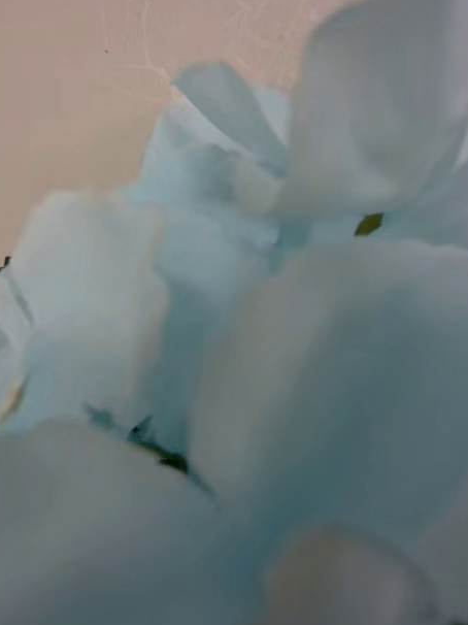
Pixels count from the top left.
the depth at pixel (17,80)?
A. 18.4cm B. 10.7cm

B. 10.7cm

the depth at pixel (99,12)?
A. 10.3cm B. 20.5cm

A. 10.3cm

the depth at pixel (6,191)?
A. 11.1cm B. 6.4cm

A. 11.1cm

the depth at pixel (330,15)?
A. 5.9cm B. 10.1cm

B. 10.1cm

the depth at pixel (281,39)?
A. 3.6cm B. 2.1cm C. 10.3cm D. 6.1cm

C. 10.3cm

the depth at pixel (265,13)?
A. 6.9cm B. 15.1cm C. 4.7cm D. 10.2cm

D. 10.2cm

